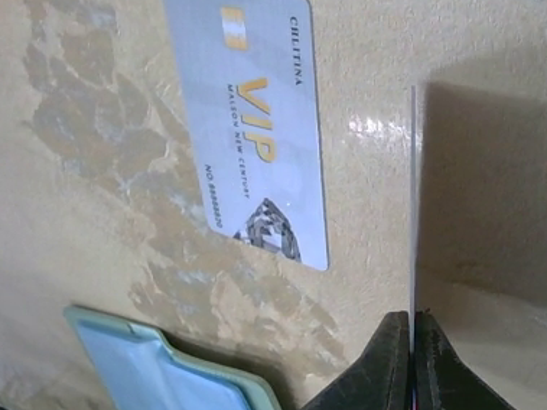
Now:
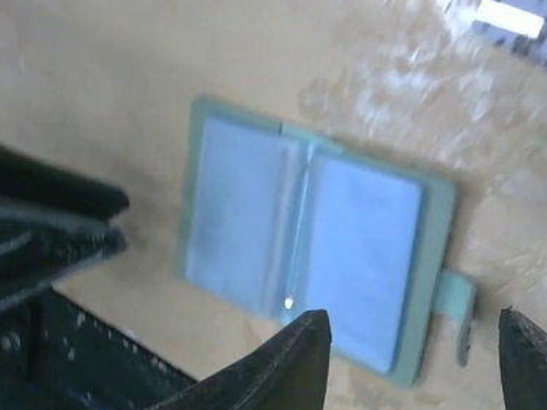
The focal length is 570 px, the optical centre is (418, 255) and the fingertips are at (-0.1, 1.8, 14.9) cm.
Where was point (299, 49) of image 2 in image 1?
[106, 257]
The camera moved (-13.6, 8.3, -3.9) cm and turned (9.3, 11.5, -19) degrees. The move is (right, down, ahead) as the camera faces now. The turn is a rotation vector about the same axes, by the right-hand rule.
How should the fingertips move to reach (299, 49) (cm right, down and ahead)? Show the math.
Match in image 1: (106, 257)
Lens distortion: small
Corrected for the turn = (106, 257) rotated by (-9.3, -11.5, 19) degrees = (-57, 218)
Shift in x = -57 - 299 = -356 px
Pixels from centre = -57 - 418 = -475 px
Depth = (focal length * move right - pixels from centre * move ahead) / shift = (570 * (-13.6) - (-475) * (-3.9)) / (-356) = (-7752 - 1852.5) / (-356) = -9604.5 / (-356) = 27.0 cm
Right of the camera = (x - centre x) * depth / focal length = (299 - 418) * 27.0 / 570 = -5.6 cm
Down from the camera = (y - centre y) * depth / focal length = (49 - 255) * 27.0 / 570 = -9.8 cm
Offset = (right, down, depth) - fingertips = (-5.6, -9.8, 27.0) - (-0.1, 1.8, 14.9) = (-5.5, -11.6, 12.1) cm
Between the fingers? no
